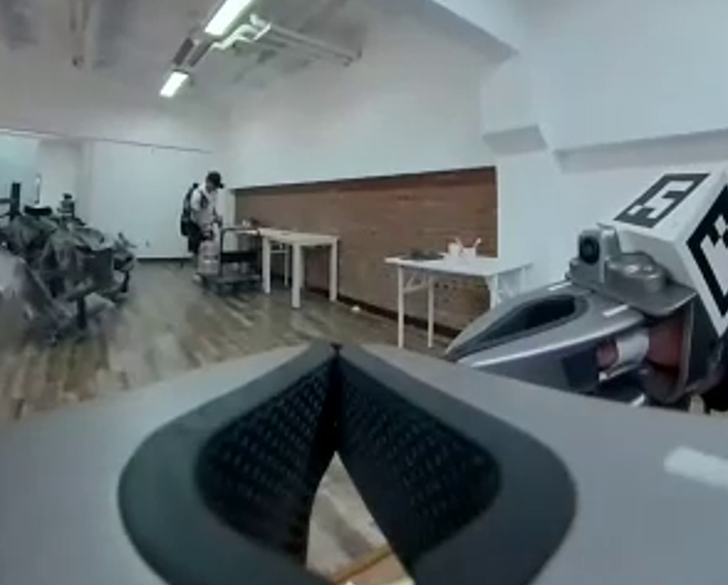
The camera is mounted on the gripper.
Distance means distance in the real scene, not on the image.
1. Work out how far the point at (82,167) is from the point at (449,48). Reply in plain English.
About 5.46 metres, straight-line.
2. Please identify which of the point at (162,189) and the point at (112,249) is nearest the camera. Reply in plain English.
The point at (112,249), it seems.
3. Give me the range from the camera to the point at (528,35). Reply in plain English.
I'd estimate 2.02 metres.
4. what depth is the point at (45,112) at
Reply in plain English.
That's 3.90 metres.
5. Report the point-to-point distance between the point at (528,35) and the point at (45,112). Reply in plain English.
My estimate is 6.20 metres.
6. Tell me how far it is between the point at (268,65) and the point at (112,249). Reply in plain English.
It comes to 3.16 metres.
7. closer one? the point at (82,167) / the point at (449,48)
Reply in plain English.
Going with the point at (449,48).
